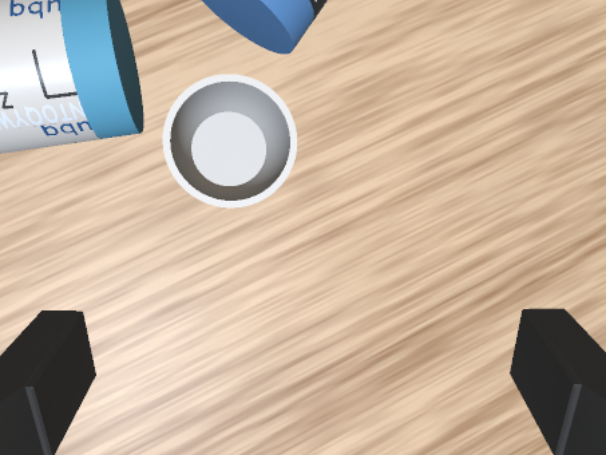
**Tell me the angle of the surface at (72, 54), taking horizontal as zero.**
About 8 degrees.

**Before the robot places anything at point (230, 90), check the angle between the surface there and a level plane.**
About 85 degrees.

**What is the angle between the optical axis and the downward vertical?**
About 10 degrees.

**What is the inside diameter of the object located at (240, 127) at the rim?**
About 0.04 meters.

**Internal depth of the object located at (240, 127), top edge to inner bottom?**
About 0.04 meters.

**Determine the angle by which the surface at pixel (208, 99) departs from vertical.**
About 8 degrees.

